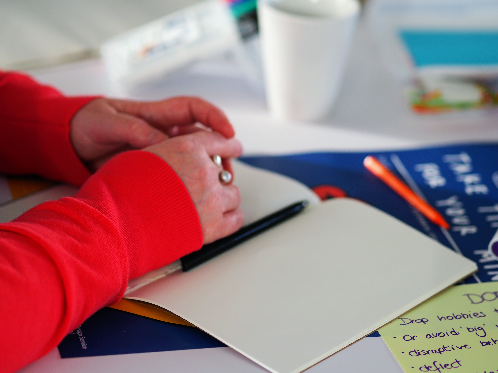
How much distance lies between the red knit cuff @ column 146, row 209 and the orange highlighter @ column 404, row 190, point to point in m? 0.259 m.
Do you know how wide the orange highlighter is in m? 0.011 m.
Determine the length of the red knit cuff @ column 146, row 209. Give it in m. 0.093 m.
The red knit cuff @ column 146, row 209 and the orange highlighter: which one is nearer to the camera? The red knit cuff.
